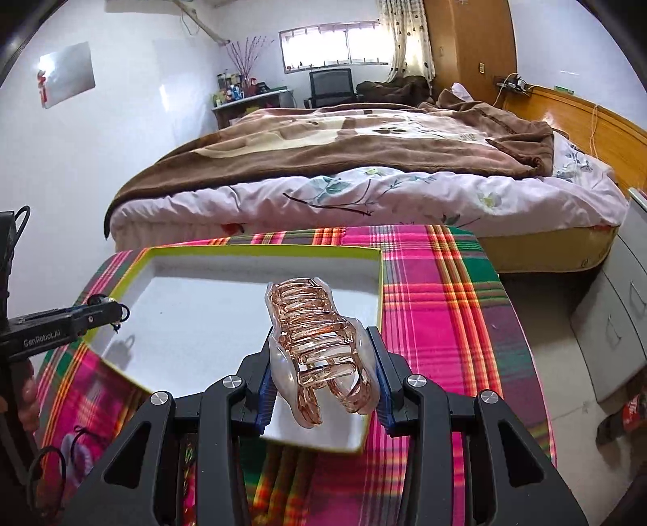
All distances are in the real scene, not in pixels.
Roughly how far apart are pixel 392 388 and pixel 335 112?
1586mm

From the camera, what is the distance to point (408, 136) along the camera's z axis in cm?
76.5

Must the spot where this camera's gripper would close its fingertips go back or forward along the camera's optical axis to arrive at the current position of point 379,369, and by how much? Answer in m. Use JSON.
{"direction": "back", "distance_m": 0.047}

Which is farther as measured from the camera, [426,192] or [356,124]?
[356,124]

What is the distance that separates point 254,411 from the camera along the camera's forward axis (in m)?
0.067

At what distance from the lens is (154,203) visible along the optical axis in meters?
0.575

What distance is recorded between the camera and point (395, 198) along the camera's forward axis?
18.59 inches

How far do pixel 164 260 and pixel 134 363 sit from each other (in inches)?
5.36

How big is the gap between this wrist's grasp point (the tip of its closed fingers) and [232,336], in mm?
98

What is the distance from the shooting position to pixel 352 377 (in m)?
0.086

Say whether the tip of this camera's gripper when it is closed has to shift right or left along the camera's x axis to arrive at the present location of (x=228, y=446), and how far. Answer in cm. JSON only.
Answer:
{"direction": "left", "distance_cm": 2.4}

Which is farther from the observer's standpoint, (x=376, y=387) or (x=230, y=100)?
(x=230, y=100)

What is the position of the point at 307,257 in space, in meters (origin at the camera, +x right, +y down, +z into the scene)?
(-0.012, -0.013, 0.217)

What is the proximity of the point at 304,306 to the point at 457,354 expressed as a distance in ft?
0.396

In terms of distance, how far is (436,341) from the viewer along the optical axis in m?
0.165

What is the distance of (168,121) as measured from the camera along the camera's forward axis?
55.91 inches

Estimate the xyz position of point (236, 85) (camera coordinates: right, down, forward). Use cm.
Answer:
(-89.2, -194.7, 196.5)

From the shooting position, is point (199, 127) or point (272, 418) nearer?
point (272, 418)

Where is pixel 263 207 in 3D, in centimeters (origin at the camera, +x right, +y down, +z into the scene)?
(-12.9, -14.2, 52.9)

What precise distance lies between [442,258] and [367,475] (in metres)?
0.201

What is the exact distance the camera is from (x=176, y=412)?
60 mm

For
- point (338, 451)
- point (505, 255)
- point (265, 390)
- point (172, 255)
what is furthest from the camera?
point (505, 255)

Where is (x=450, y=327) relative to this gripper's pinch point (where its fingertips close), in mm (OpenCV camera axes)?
(98, 6, 42)

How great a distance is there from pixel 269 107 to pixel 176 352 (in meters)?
2.527

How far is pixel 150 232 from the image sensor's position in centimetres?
60.7

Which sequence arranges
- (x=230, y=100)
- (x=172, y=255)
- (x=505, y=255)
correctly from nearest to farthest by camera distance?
(x=172, y=255)
(x=505, y=255)
(x=230, y=100)

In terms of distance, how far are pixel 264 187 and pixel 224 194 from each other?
0.113 m
